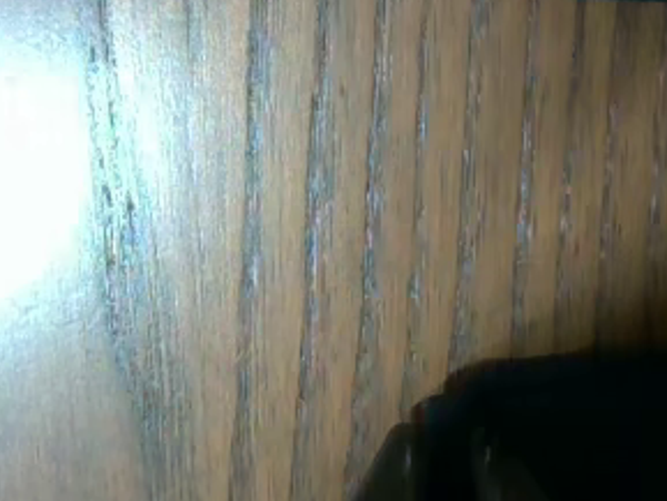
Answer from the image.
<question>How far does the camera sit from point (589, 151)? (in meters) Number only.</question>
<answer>0.089</answer>
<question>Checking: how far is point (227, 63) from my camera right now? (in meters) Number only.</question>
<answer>0.090</answer>
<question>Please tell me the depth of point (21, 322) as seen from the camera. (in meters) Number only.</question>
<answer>0.099</answer>
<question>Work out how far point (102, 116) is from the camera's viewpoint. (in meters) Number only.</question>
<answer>0.092</answer>
